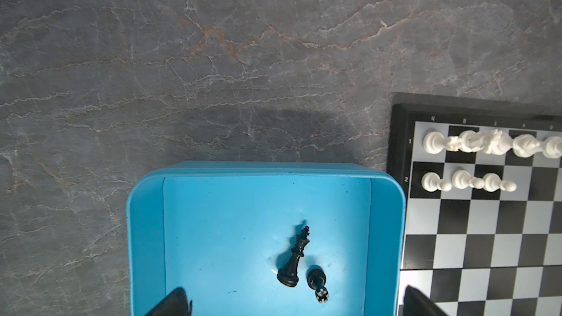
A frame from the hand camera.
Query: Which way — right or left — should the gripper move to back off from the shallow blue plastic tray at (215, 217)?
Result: Right.
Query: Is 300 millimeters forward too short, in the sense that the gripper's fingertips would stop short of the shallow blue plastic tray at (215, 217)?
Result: No.
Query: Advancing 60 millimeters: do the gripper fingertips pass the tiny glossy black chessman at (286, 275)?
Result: No.
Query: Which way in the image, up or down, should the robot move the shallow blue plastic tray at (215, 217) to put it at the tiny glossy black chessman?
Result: Down.
